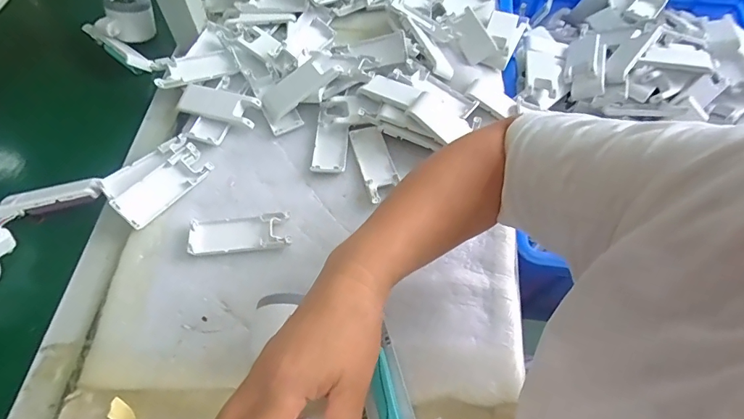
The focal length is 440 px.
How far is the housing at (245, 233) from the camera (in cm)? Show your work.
Opposite edges: (187, 247), (290, 237)
True span ≈ 10.9 cm
Span in the image = √((290 - 187)² + (247 - 237)²) = 103 px
Depth = focal length · true span / span in the image = 440 · 10.9 / 103 = 46.6 cm
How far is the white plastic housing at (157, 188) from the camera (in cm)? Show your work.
Opposite edges: (114, 210), (195, 145)
True span ≈ 11.3 cm
Span in the image = √((195 - 114)² + (210 - 145)²) = 104 px
Depth = focal length · true span / span in the image = 440 · 11.3 / 104 = 47.8 cm
